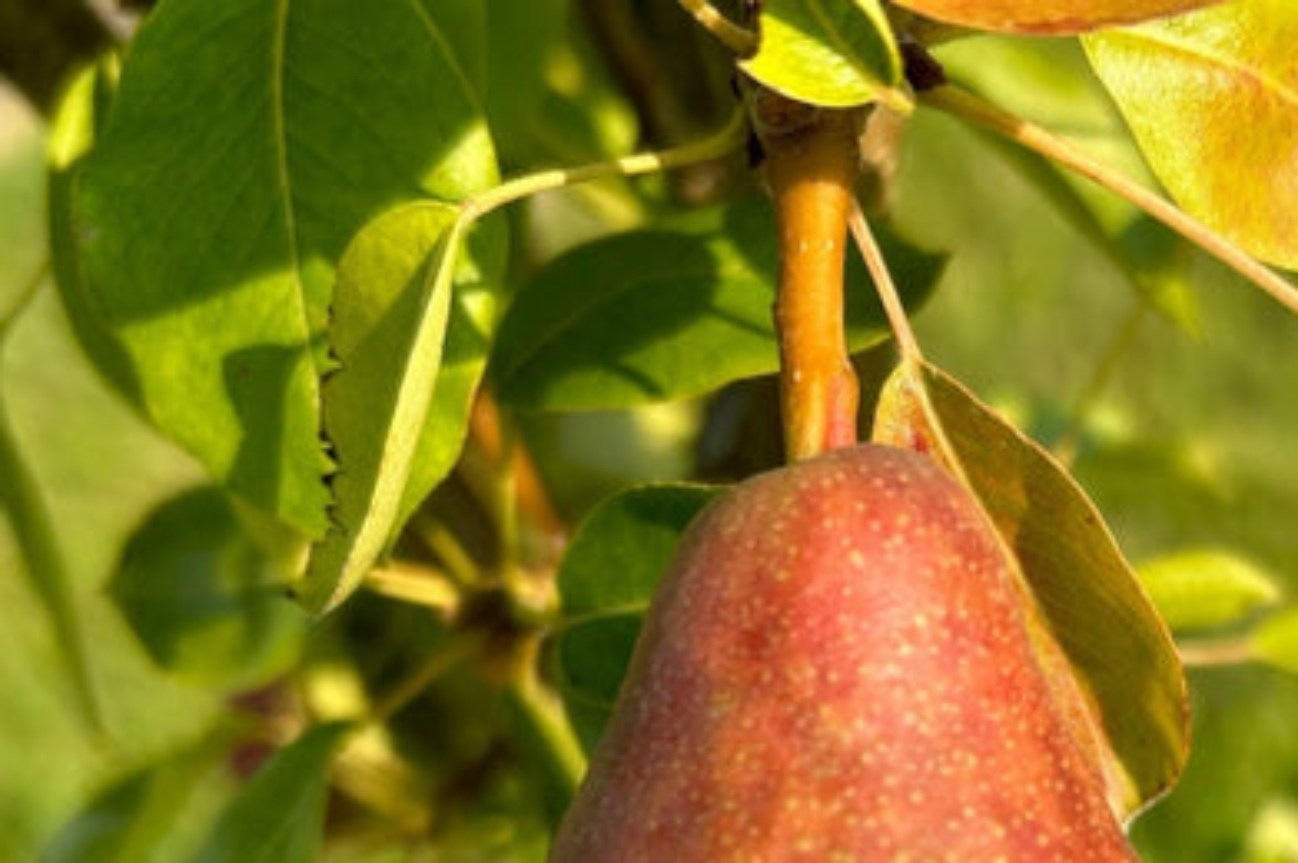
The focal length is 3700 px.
I need the actual distance from the leaf at (665, 313) to the yellow-green leaf at (1060, 575), not the on-screen one. A rough figure will do. -> 67 millimetres
Roughly how long would you say the brown stem at (811, 267) is? A rough figure will do. -> 32 millimetres
Is the brown stem at (811, 267) farther from the camera than the leaf at (665, 313), or is it the other way around? -> The leaf
I'd like the distance from the camera to the yellow-green leaf at (1060, 575). A rough figure will do. -> 362 millimetres
